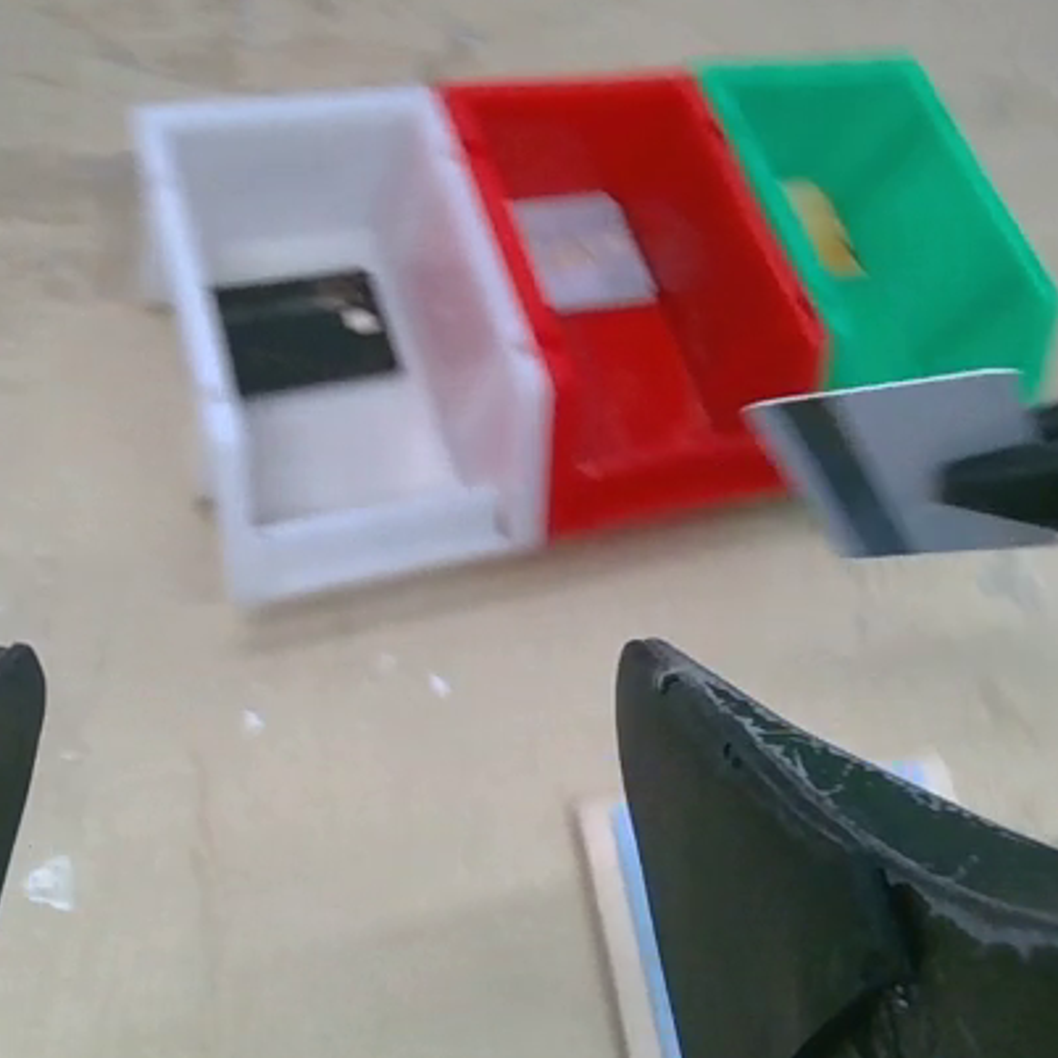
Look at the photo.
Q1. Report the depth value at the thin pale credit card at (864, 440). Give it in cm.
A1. It's roughly 25.9 centimeters from the lens.

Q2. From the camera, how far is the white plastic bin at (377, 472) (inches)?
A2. Looks like 18.0 inches.

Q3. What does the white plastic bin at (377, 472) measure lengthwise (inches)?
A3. 7.3 inches, roughly.

